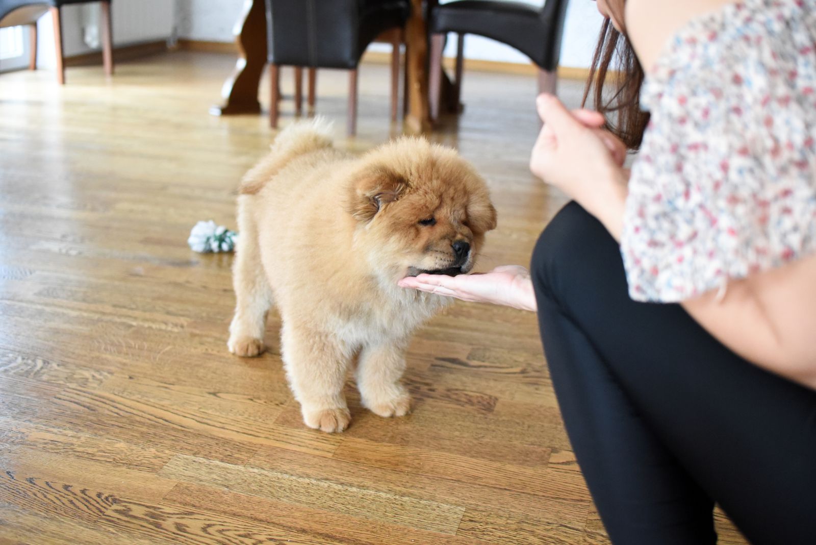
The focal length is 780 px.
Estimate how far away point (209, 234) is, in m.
2.361
